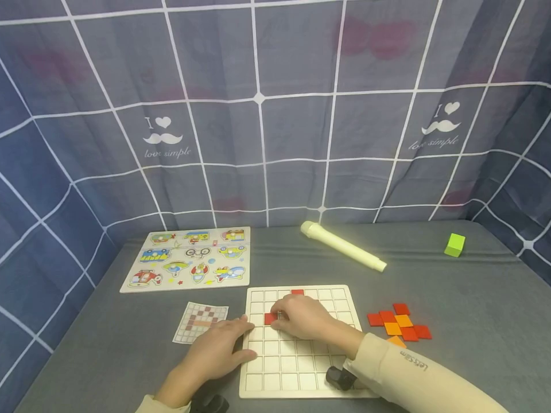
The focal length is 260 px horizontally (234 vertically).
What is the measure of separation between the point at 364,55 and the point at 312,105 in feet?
0.441

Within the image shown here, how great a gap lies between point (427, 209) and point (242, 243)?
522mm

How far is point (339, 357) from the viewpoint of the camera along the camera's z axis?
463mm

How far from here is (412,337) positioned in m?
0.493

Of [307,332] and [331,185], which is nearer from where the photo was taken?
[307,332]

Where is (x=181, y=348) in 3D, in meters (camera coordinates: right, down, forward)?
(-0.174, 0.291, 0.483)

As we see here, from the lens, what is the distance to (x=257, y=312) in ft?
1.774

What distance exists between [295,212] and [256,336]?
376 millimetres

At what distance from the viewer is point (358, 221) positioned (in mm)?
769

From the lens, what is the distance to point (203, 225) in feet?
2.569

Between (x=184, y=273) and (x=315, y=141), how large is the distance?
0.466 meters

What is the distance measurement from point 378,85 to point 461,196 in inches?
16.57

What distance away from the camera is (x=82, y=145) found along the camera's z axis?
574 mm

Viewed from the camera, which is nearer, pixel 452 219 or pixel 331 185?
pixel 331 185

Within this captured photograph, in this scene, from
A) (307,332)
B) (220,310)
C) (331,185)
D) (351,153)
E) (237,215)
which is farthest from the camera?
(237,215)

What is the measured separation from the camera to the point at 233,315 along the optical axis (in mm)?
537

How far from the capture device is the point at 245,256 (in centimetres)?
67.5

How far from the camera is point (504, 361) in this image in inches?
17.93

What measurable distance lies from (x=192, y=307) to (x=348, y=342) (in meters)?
0.324

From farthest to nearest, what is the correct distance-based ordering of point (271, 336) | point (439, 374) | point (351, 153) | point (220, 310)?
point (351, 153), point (220, 310), point (271, 336), point (439, 374)

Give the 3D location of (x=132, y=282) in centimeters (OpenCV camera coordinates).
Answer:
(-33.8, 19.9, 61.3)

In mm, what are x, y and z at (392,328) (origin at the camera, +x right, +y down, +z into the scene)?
(218, 255, 505)

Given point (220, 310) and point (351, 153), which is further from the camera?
point (351, 153)
